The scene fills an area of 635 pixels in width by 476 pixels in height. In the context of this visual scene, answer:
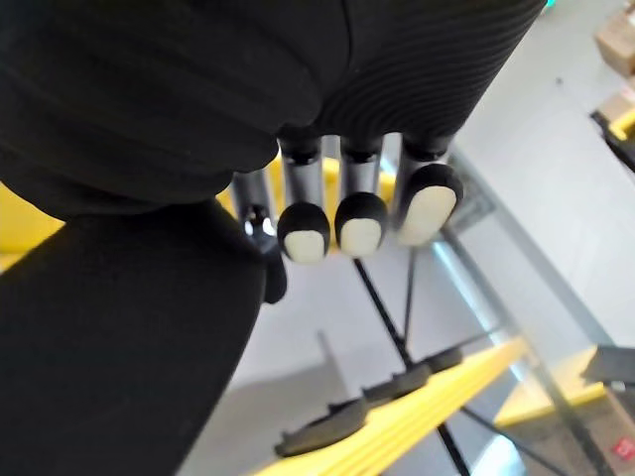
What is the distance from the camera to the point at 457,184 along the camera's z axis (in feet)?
0.327

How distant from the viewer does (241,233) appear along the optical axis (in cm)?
8.9

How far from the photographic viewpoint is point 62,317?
0.236 feet

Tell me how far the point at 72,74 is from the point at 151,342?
0.060 m

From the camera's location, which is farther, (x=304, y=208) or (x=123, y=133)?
(x=304, y=208)

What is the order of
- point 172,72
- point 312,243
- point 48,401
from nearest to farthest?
1. point 172,72
2. point 48,401
3. point 312,243

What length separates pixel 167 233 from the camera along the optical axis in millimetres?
76

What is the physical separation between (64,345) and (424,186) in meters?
0.109

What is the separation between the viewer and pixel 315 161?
116 mm

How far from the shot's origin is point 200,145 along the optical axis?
0.056m

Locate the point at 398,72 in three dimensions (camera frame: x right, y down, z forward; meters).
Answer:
(0.019, -0.041, 0.069)

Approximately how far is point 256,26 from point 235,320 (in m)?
0.067

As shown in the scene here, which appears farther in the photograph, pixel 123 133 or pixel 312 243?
pixel 312 243

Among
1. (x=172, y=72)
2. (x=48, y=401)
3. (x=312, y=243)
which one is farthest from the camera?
(x=312, y=243)

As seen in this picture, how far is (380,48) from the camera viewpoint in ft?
0.203

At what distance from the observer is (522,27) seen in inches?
2.42

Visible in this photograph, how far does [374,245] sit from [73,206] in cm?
9.4

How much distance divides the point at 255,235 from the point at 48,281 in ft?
0.195

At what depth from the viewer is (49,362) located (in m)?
0.069

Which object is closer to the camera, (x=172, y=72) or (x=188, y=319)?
(x=172, y=72)

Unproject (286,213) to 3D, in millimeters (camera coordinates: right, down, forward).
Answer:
(-10, -14, 110)

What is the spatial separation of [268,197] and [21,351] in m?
0.081

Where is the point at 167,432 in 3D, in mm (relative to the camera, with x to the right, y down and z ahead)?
(-36, 45, 75)
